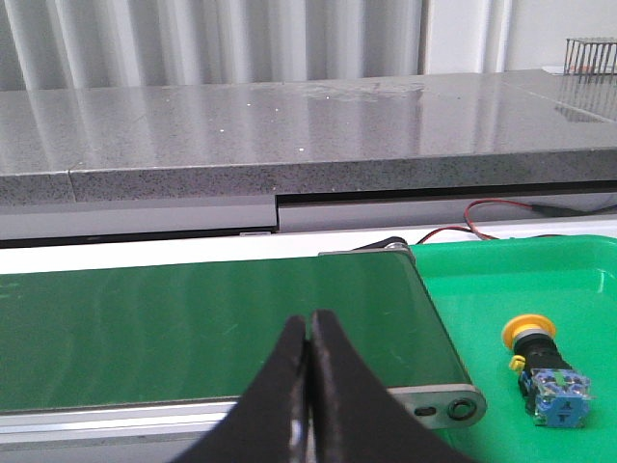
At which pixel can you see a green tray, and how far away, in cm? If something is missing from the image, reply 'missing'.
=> 540,280, 46.5 centimeters
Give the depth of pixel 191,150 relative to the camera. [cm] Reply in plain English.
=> From the lens, pixel 191,150 is about 58.4 centimeters away.
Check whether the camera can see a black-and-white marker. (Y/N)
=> N.
